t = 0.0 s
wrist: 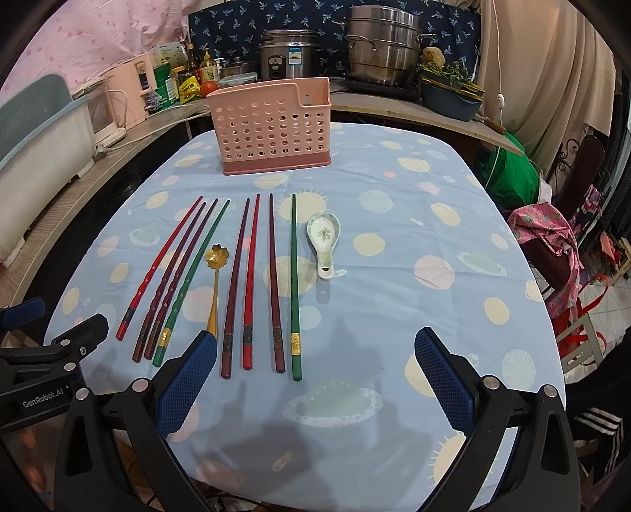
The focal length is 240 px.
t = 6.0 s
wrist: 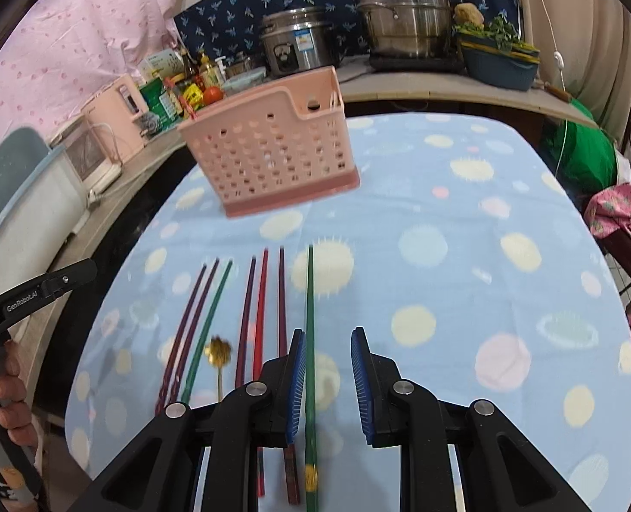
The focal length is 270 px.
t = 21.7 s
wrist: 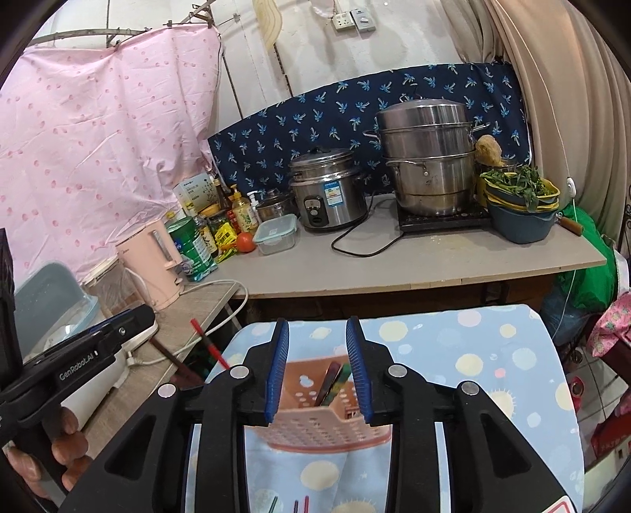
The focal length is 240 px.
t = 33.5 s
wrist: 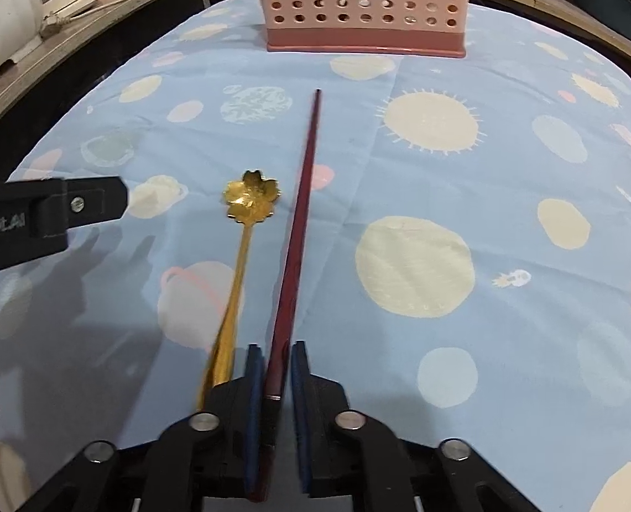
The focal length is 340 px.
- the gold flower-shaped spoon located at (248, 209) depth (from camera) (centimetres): 16
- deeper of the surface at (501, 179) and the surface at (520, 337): surface at (501, 179)
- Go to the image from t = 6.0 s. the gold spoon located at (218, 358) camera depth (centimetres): 21
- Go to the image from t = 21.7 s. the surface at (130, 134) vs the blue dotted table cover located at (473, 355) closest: blue dotted table cover located at (473, 355)
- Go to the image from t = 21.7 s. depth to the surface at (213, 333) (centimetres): 66
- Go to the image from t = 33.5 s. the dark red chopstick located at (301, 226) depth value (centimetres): 16
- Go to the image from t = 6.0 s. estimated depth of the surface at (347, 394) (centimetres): 17
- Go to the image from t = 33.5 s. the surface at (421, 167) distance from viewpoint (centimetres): 18
